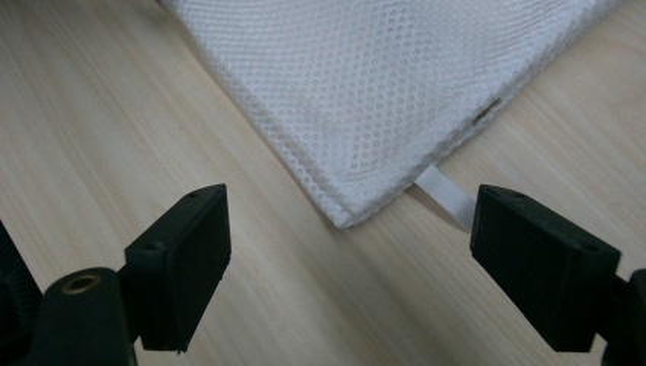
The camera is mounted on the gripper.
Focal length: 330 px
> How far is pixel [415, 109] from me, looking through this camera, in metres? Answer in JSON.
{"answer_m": 0.146}
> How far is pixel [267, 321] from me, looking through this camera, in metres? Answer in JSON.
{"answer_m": 0.138}
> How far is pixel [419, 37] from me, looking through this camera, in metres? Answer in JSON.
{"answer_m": 0.151}
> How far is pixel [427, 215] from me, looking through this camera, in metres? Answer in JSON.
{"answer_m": 0.138}
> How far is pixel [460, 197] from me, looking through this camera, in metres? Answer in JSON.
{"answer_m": 0.137}
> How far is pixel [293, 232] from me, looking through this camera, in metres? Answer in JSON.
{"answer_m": 0.143}
